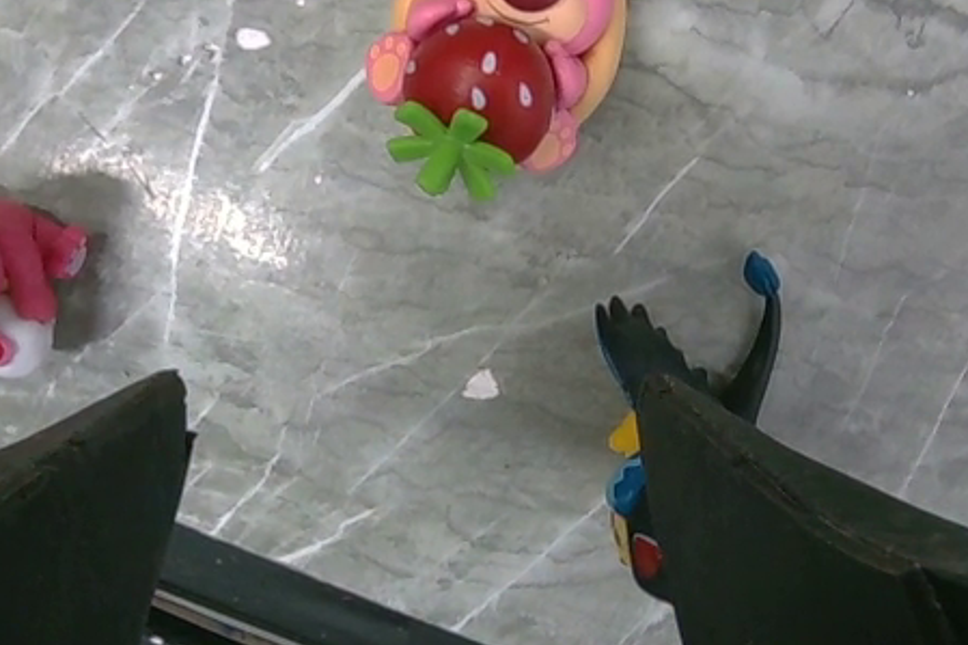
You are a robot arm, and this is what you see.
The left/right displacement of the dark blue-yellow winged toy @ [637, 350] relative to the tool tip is 0.050 meters right.
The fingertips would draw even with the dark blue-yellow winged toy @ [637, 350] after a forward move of 0.033 meters.
